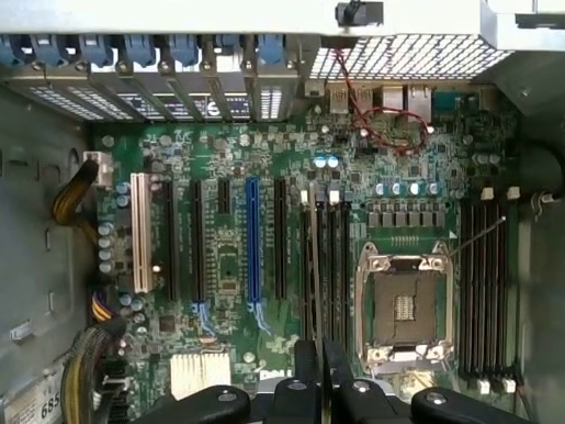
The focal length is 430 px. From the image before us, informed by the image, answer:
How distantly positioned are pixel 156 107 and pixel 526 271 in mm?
300

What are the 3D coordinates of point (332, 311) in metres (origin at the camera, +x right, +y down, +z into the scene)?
(0.039, 0.077, 0.329)

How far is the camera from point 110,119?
1.019 feet

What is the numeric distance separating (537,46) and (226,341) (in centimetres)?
26.9

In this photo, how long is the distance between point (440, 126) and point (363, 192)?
79 mm

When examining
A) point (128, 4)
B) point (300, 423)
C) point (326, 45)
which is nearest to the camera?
point (300, 423)

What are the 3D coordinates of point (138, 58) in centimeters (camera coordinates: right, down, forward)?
(-6.8, -7.2, 20.7)

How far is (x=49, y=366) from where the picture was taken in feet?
0.860

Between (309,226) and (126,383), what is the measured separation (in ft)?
0.603

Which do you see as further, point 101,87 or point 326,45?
point 101,87

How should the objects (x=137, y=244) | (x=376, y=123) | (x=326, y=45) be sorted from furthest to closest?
(x=376, y=123) → (x=137, y=244) → (x=326, y=45)

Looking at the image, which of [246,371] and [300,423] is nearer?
[300,423]

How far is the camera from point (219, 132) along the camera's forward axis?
1.079 feet

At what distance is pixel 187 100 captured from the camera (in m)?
0.267

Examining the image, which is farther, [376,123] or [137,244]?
[376,123]

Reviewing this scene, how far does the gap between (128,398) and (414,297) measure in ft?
0.769

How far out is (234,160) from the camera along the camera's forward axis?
329mm

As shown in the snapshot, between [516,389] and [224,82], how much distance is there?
1.023ft

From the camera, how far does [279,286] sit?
321 millimetres

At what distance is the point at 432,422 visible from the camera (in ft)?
0.314

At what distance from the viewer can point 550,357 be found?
0.984 ft

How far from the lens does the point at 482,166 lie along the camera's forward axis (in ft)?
1.107

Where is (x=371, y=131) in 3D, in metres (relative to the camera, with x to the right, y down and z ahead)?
(0.067, -0.061, 0.329)
